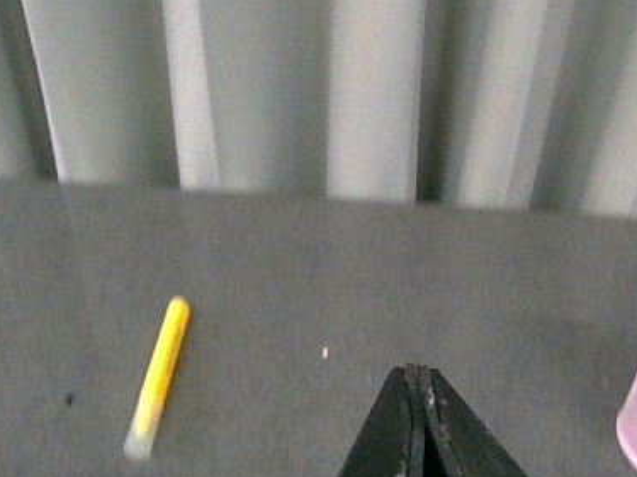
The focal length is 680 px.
[request] Is the surface at <607, 85> set back farther from the camera than the surface at <303, 386>? Answer yes or no.
[reply] Yes.
[request] Estimate the camera's range to the surface at <304, 430>. Report lengths in m. Digits only.
[reply] 0.409
[request] From where the camera stands, is the surface at <608, 448> or the surface at <136, 213> closer?
[reply] surface at <608, 448>
[request] Give the depth of the surface at <216, 367> relative to the camera. Report lengths in m. Digits only.
[reply] 0.456
